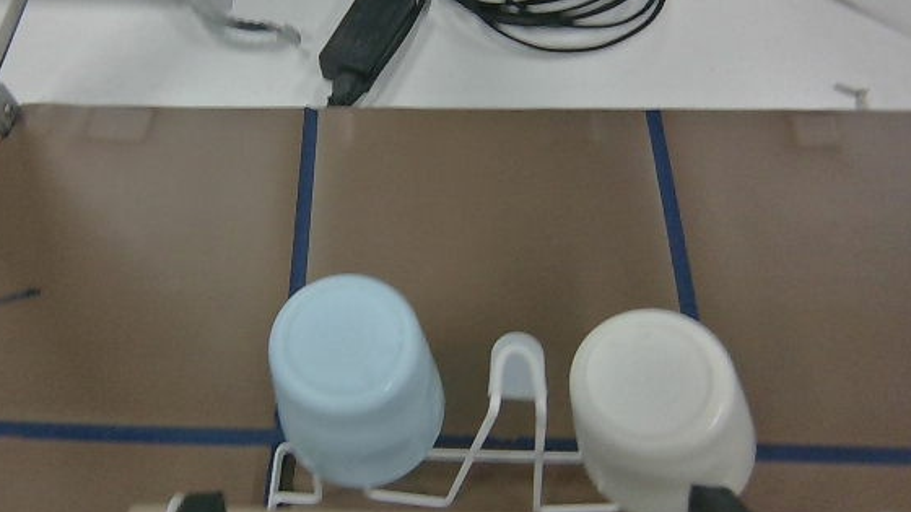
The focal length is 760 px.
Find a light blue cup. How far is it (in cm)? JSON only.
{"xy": [358, 392], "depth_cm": 29.1}
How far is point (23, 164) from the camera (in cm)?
52.0
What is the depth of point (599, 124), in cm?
51.4
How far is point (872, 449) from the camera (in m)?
0.403
